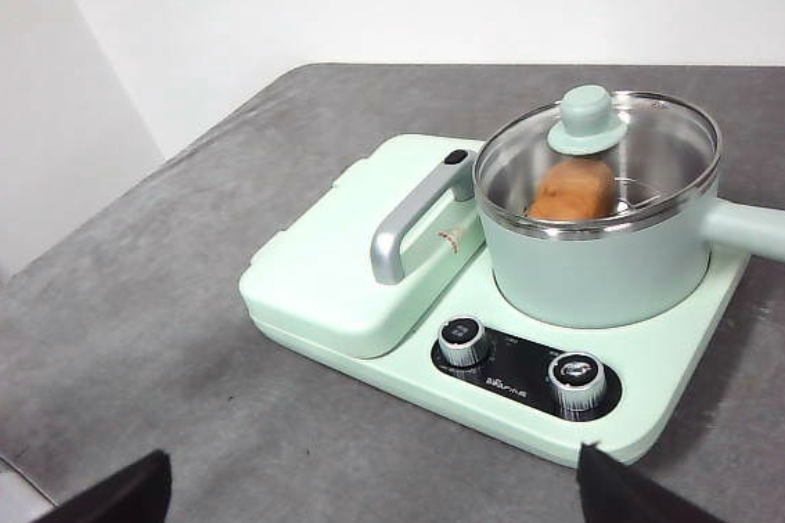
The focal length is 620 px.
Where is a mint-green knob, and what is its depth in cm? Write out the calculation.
Position in the image: (589, 127)
Edges: (565, 94), (597, 151)
Apparent span = sqrt((597 - 565)^2 + (151 - 94)^2) = 65 px
True span ≈ 4.1 cm
Distance from the camera = focal length * true span / apparent span = 620 * 4.1 / 65 = 39.1 cm
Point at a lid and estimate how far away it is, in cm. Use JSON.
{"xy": [659, 144], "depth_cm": 42.6}
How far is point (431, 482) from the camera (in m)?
0.444
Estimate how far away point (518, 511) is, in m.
0.410
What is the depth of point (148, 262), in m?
0.785
